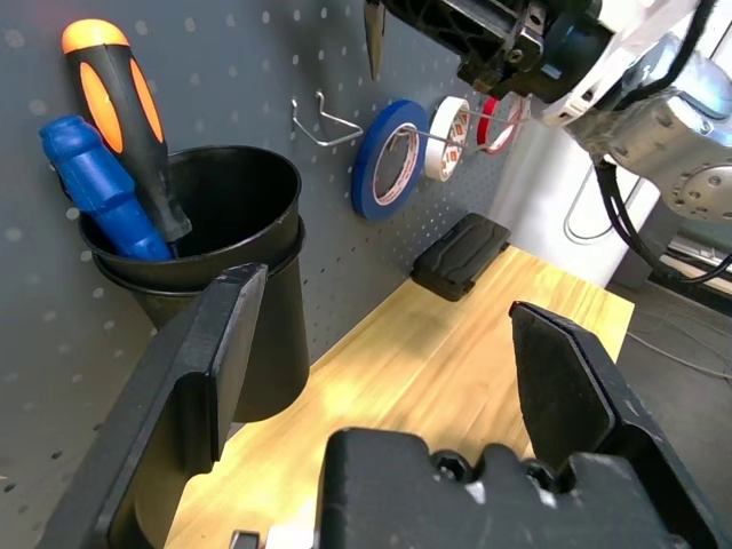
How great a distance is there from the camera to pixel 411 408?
0.500 m

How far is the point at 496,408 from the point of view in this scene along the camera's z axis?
512 mm

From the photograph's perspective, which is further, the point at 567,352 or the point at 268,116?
the point at 268,116

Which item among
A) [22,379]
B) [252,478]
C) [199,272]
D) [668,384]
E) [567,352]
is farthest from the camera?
[668,384]

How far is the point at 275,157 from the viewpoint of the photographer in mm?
201

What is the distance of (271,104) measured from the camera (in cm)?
28.0

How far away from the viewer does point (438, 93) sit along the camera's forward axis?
1.528 feet

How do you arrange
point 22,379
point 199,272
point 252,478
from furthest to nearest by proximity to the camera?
point 252,478 → point 22,379 → point 199,272

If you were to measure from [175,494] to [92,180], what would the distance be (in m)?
0.130

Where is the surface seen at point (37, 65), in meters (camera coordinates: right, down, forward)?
(-0.125, -0.082, 0.174)

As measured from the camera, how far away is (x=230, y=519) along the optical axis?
393 millimetres

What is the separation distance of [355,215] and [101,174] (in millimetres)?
285

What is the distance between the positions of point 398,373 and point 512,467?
481mm

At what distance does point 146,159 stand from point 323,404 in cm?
36.5

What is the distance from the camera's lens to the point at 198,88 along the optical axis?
23.4 centimetres

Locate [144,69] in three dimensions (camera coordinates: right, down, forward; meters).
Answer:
(-0.100, -0.096, 0.207)

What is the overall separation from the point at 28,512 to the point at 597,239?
110.4cm

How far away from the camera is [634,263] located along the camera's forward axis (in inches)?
65.82

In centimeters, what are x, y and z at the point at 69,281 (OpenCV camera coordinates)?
(-14.5, 0.2, 22.3)

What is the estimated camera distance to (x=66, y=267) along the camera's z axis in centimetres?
21.9

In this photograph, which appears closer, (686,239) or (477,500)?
(477,500)

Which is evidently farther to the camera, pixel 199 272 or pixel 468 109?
pixel 468 109
